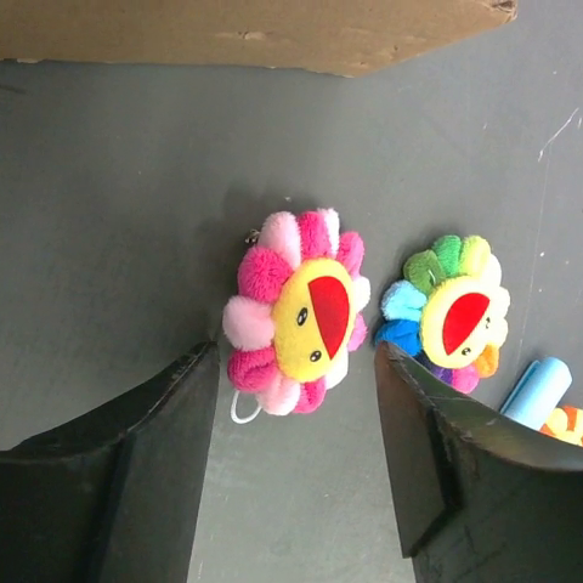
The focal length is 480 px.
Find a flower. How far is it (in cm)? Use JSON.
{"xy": [292, 322], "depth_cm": 13.9}
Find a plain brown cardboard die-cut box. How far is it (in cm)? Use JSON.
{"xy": [340, 37], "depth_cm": 11.7}
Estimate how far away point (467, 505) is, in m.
0.068
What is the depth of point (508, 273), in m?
0.242
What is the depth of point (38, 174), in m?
0.115
